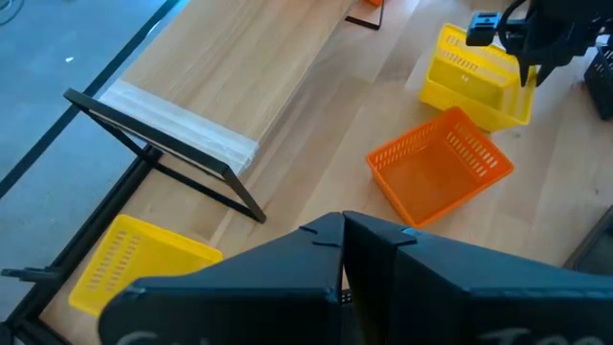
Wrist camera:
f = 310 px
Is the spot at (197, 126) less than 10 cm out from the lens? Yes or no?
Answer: No
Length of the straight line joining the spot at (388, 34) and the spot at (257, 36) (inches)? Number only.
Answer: 11.3
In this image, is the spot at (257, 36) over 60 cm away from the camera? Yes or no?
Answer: No
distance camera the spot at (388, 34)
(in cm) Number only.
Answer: 56.2
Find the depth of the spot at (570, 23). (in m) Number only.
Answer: 0.328
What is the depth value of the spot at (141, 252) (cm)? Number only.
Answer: 41.9
